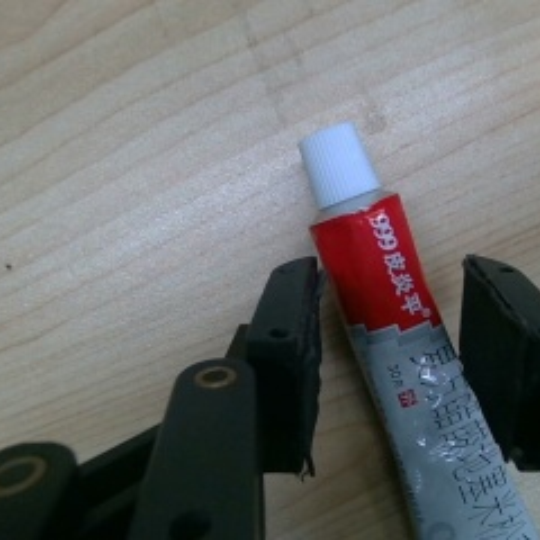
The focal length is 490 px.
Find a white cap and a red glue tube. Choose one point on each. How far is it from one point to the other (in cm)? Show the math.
White cap: at (338, 163), depth ~ 10.4 cm
Red glue tube: at (466, 507), depth ~ 9.0 cm
Offset in the image plane ~ 7.1 cm
Depth offset = 10.4 - 9.0 = 1.4 cm
Distance = sqrt(offset in the image plane**2 + depth offset**2) = sqrt(7.1**2 + 1.4**2) = 7.2 cm
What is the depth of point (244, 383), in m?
0.067
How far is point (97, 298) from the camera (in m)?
0.120
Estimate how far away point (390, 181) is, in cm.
12.1
